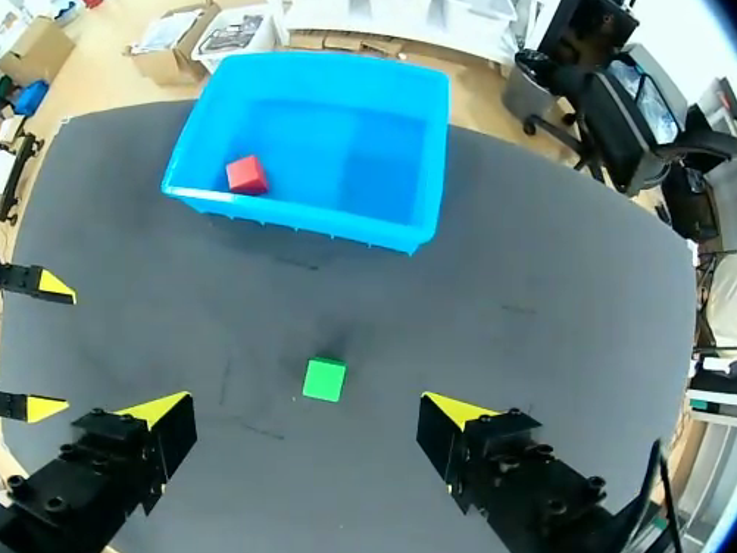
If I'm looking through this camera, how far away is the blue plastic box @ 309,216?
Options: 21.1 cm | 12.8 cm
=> 21.1 cm
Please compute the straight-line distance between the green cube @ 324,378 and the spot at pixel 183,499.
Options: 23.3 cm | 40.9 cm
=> 23.3 cm
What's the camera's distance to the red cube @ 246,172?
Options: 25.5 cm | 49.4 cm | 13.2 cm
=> 25.5 cm
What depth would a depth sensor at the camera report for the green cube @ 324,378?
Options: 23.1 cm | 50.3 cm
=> 23.1 cm
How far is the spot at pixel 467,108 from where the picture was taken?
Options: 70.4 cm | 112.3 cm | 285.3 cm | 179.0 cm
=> 112.3 cm
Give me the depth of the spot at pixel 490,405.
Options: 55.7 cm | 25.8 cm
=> 25.8 cm
